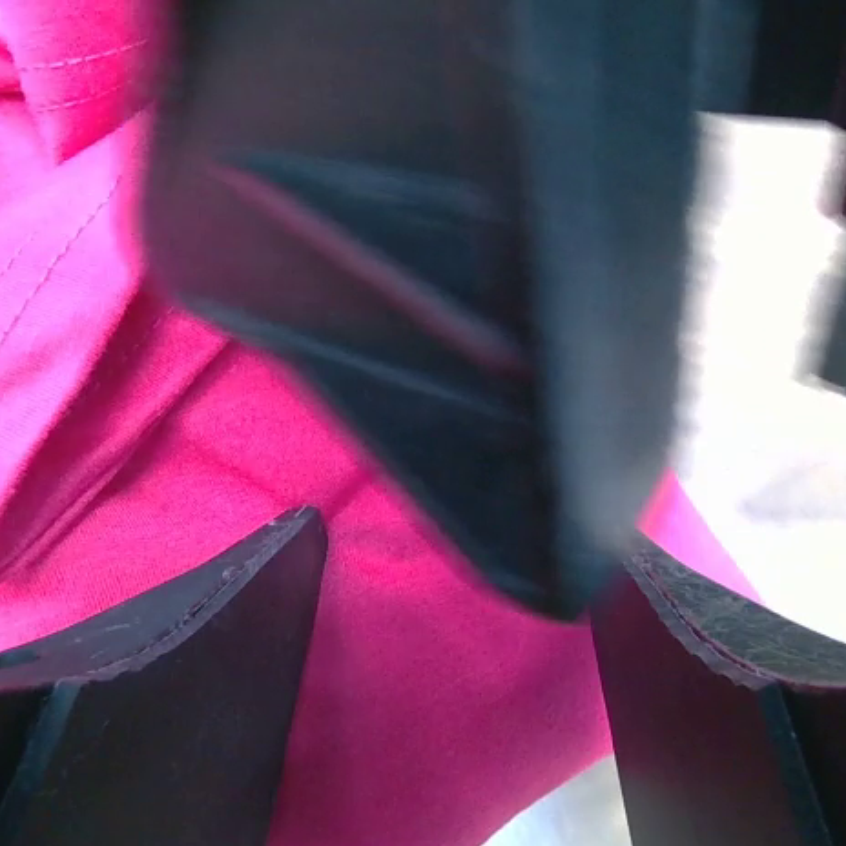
Is the gap between the fingertips and the pink cloth near (86, 442) smaller than 20 centimetres? Answer in JSON.
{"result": true}
